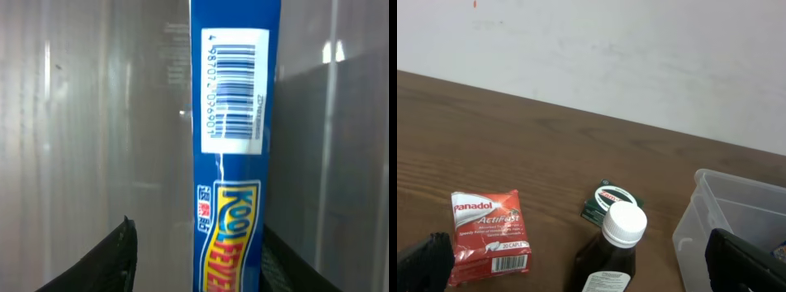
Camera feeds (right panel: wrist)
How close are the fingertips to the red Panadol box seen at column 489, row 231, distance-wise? ~17.5 cm.
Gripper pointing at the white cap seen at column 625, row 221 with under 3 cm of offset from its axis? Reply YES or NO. NO.
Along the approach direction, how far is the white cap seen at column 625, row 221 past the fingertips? ~8.0 cm.
